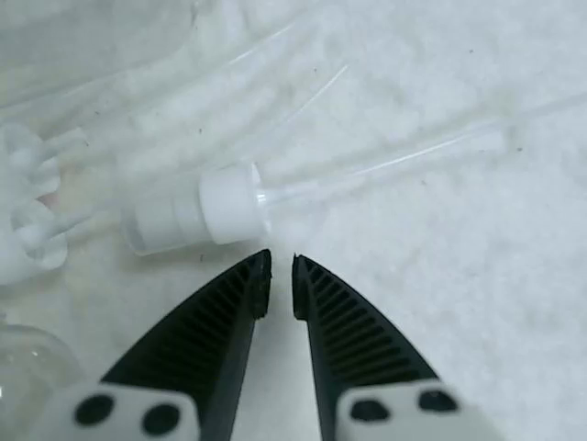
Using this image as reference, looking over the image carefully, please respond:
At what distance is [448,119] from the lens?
6.90 inches

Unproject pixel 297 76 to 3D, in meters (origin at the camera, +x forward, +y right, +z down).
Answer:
(0.176, -0.002, -0.061)

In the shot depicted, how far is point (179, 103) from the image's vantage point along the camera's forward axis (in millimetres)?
173

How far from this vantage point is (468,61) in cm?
17.7

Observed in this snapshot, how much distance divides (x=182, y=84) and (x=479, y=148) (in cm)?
12.7

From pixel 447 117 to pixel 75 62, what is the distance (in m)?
0.15

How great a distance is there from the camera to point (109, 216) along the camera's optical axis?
6.71 inches

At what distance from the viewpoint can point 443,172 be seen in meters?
0.17

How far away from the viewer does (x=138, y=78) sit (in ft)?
0.56

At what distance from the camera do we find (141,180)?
0.17 m

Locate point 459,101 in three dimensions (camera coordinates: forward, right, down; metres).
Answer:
(0.176, 0.067, -0.051)

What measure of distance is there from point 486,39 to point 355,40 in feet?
0.18

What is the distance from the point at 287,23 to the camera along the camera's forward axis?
0.554ft

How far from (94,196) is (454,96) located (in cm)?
15.5

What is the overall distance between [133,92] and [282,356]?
124mm

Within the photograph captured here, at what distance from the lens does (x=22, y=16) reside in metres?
0.17

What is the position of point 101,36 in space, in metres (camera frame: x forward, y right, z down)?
(0.169, -0.081, -0.075)
